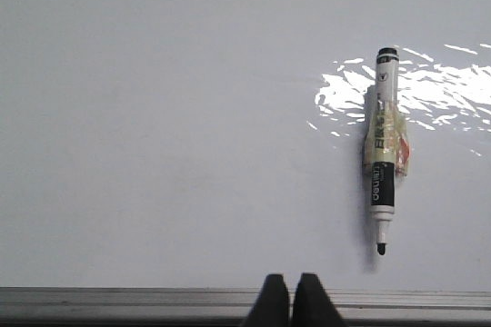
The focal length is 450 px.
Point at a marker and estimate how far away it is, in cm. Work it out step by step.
Pixel: (385, 149)
Endpoints: (383, 254), (385, 48)
Span in the image = √((385 - 383)² + (254 - 48)²) = 206 px
True span ≈ 13.6 cm
Depth = focal length · true span / span in the image = 450 · 13.6 / 206 = 29.7 cm
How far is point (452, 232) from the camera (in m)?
0.297
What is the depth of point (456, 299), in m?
0.282
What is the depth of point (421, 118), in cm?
32.1
